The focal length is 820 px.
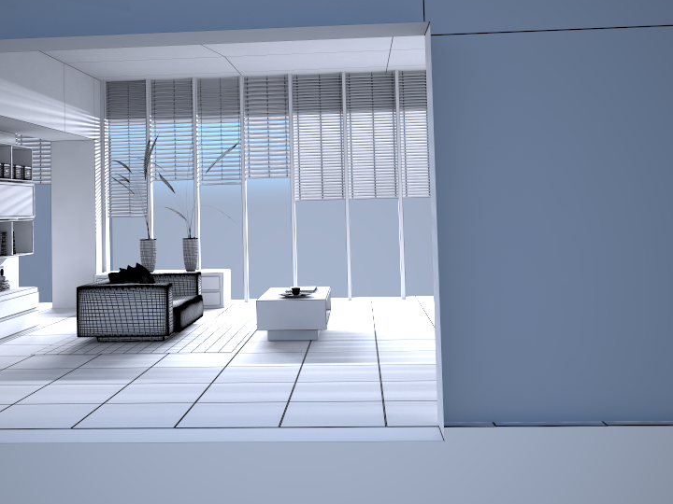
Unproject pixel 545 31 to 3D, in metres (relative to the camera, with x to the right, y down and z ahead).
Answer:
(1.20, -1.27, 4.69)

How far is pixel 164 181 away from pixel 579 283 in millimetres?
6713

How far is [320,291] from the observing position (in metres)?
8.41

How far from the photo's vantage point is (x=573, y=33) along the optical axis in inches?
185

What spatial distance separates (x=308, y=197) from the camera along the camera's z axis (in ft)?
36.3

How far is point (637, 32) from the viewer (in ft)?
15.3

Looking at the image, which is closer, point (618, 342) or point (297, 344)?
point (618, 342)

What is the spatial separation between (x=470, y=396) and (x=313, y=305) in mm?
3075

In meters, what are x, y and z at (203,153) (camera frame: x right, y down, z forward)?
(-1.81, -1.34, 11.09)

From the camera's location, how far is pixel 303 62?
1006cm

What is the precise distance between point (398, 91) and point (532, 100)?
20.6ft

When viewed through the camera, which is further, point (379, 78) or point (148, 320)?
point (379, 78)

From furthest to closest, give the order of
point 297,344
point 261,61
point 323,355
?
point 261,61 → point 297,344 → point 323,355

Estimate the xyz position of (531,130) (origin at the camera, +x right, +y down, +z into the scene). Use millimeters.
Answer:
(1116, -699, 4726)

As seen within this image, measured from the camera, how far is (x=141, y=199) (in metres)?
10.8

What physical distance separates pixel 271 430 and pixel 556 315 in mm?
1729

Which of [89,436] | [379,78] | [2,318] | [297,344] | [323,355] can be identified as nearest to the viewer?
[89,436]

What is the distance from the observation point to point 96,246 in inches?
427

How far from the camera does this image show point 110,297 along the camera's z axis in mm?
7764

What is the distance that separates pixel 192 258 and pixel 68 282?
1.71m

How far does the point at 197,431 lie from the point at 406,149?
6.93 meters

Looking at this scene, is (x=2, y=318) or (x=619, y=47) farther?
(x=2, y=318)

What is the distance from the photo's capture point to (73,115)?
9911 mm
